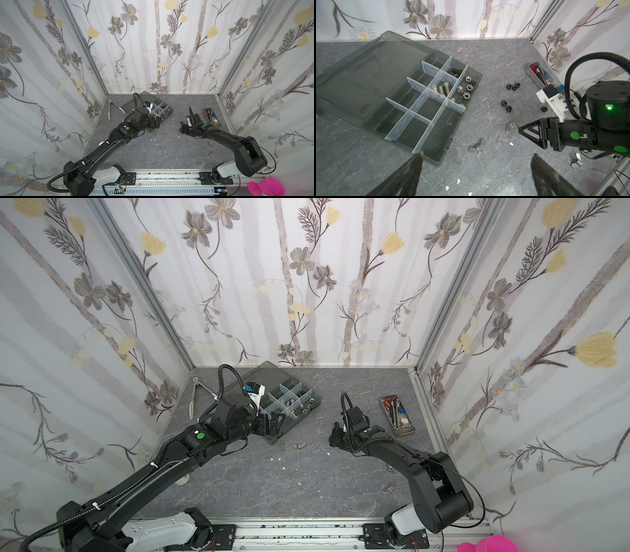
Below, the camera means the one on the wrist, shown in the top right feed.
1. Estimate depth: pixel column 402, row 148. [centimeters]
Pixel column 402, row 148 appears at a camera distance of 25 cm.
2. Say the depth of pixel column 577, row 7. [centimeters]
The camera sees pixel column 577, row 7 at a depth of 53 cm.
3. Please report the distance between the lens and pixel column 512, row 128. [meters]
The z-distance from the camera to pixel column 512, row 128 is 0.38 m.
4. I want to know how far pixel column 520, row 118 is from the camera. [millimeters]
In this image, the depth of pixel column 520, row 118 is roughly 417 mm.
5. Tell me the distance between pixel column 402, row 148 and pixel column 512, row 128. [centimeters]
The distance separating pixel column 402, row 148 and pixel column 512, row 128 is roughly 32 cm.
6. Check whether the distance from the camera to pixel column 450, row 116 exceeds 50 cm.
No
